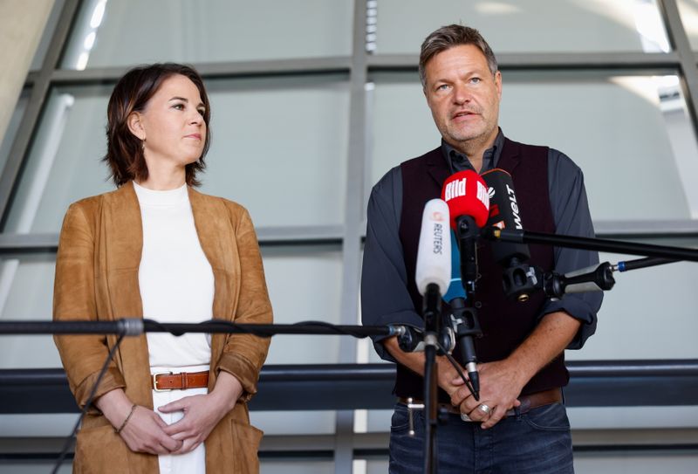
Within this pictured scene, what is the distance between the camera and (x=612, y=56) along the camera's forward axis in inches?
160

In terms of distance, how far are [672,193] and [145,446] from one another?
2725mm

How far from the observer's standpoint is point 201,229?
2.03 m

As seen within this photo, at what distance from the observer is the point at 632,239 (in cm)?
354

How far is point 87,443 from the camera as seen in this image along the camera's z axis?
1.76m

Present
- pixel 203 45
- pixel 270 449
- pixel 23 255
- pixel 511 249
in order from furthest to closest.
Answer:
pixel 203 45, pixel 23 255, pixel 270 449, pixel 511 249

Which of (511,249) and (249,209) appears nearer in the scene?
(511,249)

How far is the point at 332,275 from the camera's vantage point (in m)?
3.51

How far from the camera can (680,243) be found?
3.55 metres

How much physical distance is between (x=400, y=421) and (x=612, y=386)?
3.82ft

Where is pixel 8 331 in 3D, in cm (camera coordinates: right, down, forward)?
(-47, 13, 117)

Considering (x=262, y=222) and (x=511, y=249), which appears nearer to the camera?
(x=511, y=249)

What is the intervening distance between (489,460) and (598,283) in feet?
1.76

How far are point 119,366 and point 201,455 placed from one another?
0.26m

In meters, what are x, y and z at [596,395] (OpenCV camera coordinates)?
(0.83, 0.53, 2.83)

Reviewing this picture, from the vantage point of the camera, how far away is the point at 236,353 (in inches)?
75.0

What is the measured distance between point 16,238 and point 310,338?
1.37 m

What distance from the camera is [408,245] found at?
6.64ft

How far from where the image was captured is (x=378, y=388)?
2846 millimetres

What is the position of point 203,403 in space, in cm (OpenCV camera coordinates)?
(-31, 36, 181)

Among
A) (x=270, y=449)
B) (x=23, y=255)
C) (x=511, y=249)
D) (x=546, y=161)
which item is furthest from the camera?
(x=23, y=255)

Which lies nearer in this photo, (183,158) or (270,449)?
(183,158)

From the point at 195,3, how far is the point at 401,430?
320cm
